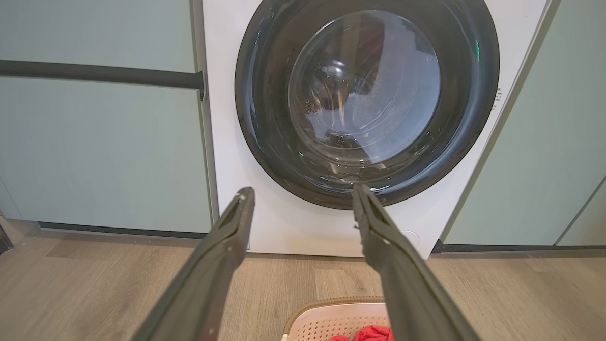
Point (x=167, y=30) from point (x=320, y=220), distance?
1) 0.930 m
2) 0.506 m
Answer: 2
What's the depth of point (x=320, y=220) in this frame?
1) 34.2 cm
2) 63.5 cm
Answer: 2
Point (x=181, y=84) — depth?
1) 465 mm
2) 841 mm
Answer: 1
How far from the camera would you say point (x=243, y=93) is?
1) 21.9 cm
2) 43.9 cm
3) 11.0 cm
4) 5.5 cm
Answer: 2
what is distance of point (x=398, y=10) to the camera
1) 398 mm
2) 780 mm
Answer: 1
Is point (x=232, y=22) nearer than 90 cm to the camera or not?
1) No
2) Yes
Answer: 2
